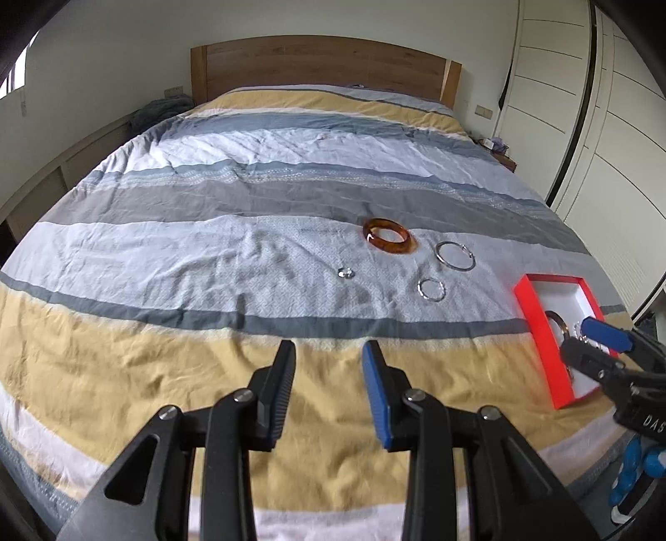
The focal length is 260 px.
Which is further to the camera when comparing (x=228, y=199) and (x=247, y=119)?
(x=247, y=119)

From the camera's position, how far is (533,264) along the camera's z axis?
1.215 ft

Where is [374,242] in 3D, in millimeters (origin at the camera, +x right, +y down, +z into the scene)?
(65, -54, 362)

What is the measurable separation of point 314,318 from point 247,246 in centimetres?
14.3

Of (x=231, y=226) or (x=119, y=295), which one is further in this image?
(x=231, y=226)

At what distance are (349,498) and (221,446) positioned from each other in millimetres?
167

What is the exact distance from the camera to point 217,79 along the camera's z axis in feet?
3.945

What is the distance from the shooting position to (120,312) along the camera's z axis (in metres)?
0.236

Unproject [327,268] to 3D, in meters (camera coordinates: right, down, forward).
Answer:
(-0.003, -0.014, 0.318)

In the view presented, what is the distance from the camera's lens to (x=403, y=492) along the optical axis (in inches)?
5.95

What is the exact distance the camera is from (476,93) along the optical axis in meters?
1.323

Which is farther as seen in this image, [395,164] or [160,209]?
[395,164]

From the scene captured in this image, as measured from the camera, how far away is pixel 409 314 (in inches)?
11.22

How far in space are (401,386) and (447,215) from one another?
0.445 metres

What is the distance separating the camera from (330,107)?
41.92 inches

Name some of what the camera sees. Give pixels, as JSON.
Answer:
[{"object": "tiny ring", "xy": [345, 273]}, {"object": "bangle", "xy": [389, 236]}, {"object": "twisted ring", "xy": [431, 290]}, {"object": "hoop", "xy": [454, 256]}]

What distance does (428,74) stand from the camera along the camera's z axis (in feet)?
4.021

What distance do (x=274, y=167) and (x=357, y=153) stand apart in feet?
0.852
